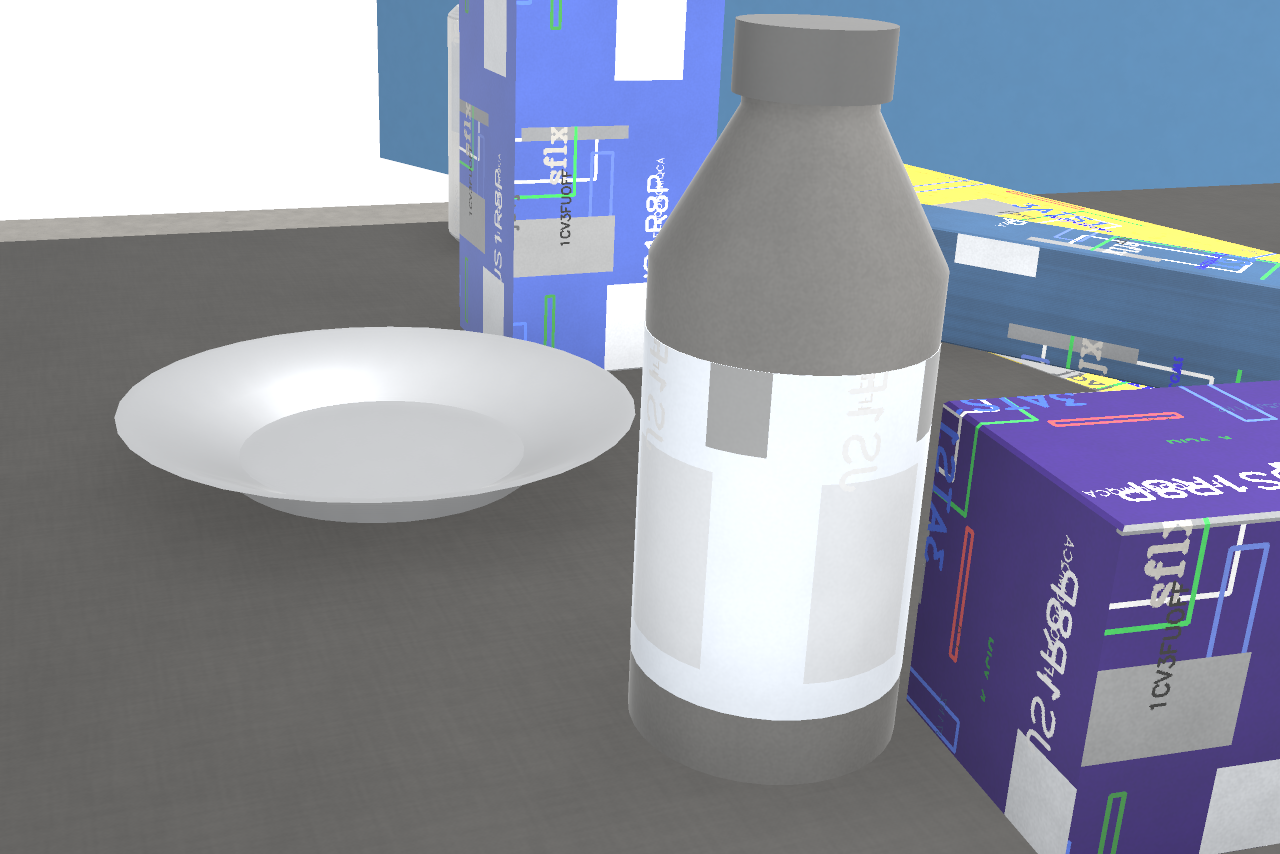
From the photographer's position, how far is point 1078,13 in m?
3.721

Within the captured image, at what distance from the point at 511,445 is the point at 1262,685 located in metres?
0.241

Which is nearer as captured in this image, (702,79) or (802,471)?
(802,471)

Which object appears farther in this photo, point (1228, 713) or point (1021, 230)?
point (1021, 230)

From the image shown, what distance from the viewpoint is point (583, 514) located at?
15.98 inches

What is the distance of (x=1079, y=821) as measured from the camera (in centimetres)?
25.8

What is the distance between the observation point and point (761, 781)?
287 mm

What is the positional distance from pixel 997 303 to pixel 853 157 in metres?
0.317

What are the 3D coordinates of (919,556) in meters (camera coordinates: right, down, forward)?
(0.076, 0.035, 0.390)

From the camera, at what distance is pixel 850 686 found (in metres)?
0.284

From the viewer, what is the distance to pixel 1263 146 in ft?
11.425

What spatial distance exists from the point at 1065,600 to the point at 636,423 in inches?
9.29

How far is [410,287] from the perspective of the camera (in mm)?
619

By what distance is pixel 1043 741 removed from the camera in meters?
0.265

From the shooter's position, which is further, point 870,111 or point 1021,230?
point 1021,230

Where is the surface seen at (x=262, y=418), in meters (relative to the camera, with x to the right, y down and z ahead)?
(-0.118, -0.003, 0.451)

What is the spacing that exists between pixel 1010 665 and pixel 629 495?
16.5 centimetres
